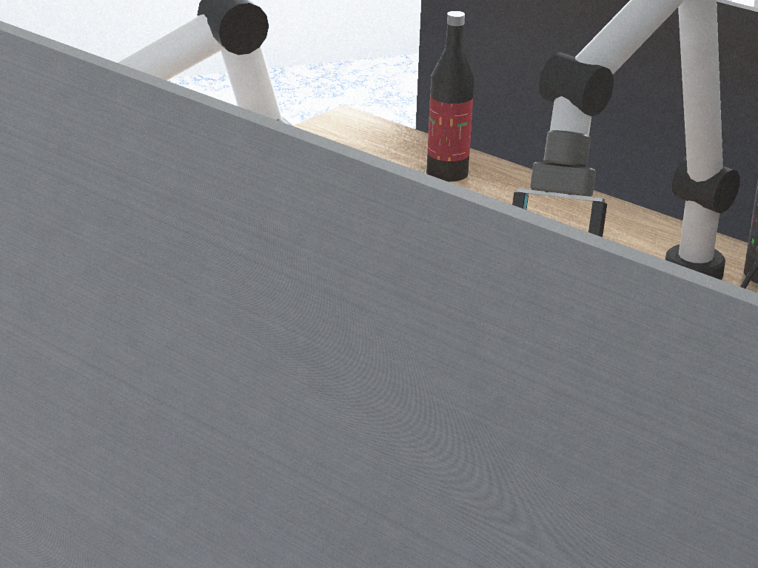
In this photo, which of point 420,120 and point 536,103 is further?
point 420,120

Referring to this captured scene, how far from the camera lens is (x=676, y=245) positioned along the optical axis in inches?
102.86

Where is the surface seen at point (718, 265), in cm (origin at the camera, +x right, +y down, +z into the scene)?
(53.9, -3.0, 255.8)

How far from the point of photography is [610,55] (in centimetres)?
225.6

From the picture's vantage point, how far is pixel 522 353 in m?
1.497

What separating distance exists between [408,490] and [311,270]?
250mm

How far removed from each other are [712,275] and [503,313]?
1138 mm

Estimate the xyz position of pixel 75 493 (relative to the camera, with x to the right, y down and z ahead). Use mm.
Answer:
(-392, 272, 2086)

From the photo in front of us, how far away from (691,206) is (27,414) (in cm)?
108.0

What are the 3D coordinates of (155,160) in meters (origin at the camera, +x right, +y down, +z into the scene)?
(-0.242, -0.134, 1.743)

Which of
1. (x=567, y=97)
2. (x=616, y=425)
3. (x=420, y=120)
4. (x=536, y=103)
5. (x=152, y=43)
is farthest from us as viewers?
(x=420, y=120)

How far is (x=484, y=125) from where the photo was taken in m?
3.321

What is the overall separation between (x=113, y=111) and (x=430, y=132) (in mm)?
1177

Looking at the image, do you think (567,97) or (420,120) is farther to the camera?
(420,120)

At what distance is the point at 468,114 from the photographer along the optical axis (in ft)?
9.338

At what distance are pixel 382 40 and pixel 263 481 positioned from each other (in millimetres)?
4413

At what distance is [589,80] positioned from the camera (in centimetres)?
223.6

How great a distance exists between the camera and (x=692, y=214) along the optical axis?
2.528m

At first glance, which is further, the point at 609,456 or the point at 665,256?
the point at 665,256

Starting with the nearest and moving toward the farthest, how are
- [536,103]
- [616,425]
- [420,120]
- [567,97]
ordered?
1. [616,425]
2. [567,97]
3. [536,103]
4. [420,120]

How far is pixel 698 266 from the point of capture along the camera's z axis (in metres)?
2.550

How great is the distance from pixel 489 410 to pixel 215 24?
3.408 ft

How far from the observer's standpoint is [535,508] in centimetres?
155.8
